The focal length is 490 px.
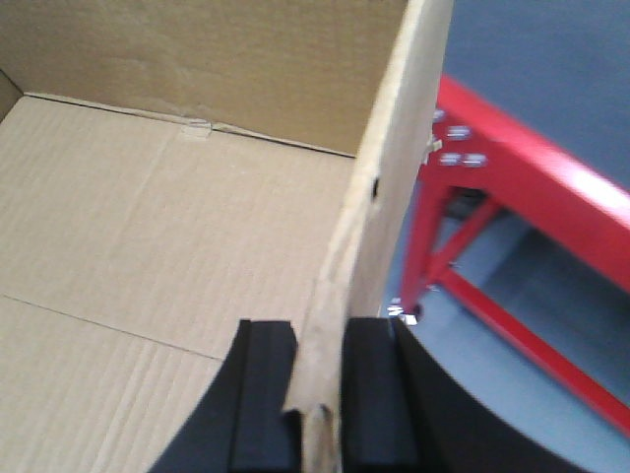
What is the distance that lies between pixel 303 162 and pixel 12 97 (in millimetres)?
226

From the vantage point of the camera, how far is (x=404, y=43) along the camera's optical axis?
0.125 metres

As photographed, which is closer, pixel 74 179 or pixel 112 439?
pixel 112 439

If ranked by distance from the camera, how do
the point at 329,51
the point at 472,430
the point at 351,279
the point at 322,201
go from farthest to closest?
the point at 322,201, the point at 329,51, the point at 351,279, the point at 472,430

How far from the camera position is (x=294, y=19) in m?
0.241

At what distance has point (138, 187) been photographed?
1.083 ft

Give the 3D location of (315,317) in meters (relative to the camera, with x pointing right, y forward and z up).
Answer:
(0.000, 0.092, -0.019)

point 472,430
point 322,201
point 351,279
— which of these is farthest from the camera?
point 322,201

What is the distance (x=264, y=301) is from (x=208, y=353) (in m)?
0.044

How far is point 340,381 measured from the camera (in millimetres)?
86

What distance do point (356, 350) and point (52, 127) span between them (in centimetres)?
35.4

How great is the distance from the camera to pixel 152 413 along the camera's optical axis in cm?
27.2

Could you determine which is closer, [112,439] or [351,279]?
[351,279]

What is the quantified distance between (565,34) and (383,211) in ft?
2.147

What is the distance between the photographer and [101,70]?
32.3cm

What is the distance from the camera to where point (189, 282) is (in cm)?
29.1

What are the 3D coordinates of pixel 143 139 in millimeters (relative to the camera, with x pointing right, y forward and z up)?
(-122, 345, 56)

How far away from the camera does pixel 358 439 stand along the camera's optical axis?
0.075 meters

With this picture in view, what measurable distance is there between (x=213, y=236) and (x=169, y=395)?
9.5cm

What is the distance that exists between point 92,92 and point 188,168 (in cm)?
9.1

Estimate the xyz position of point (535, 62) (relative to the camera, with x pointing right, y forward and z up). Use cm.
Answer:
(28.7, 64.3, 20.5)

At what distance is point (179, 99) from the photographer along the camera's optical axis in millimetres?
328
